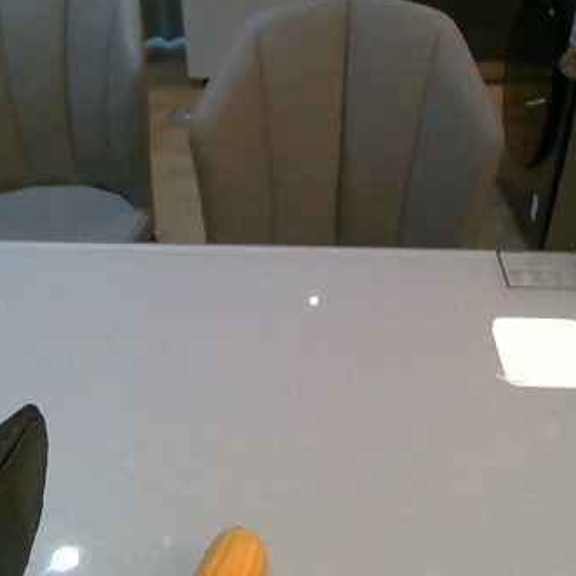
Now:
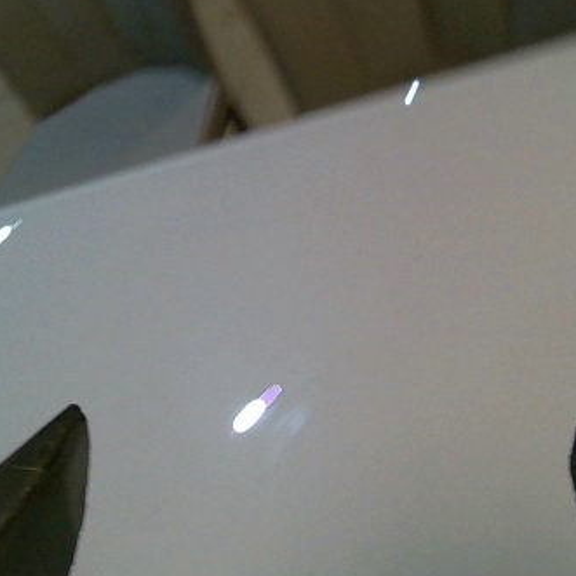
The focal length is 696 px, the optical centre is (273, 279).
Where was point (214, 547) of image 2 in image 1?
hidden
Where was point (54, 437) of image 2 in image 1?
on the gripper
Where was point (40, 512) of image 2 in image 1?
on the gripper
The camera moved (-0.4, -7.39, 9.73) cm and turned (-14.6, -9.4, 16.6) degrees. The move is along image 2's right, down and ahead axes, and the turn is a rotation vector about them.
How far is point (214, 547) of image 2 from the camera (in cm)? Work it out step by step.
Match in image 1: hidden, so can't triangulate
Estimated depth ≈ 44.0 cm
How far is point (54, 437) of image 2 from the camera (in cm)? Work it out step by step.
Match in image 1: it moves with the camera, so can't triangulate
Estimated depth ≈ 9.0 cm
